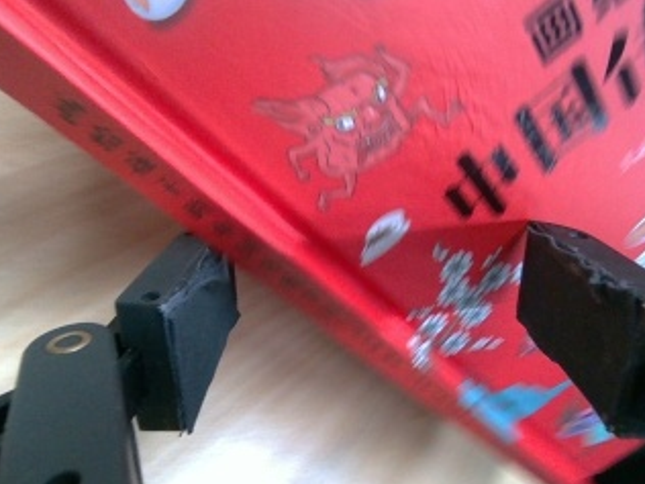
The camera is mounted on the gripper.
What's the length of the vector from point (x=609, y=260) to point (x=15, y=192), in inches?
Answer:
Best guess: 5.6 in.
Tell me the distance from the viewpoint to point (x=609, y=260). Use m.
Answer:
The depth is 0.078 m.
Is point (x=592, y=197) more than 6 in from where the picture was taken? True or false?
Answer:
False.
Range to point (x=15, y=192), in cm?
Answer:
12.0 cm.
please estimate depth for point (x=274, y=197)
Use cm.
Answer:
Estimated at 10.0 cm.
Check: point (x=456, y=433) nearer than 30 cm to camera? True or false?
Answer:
True.
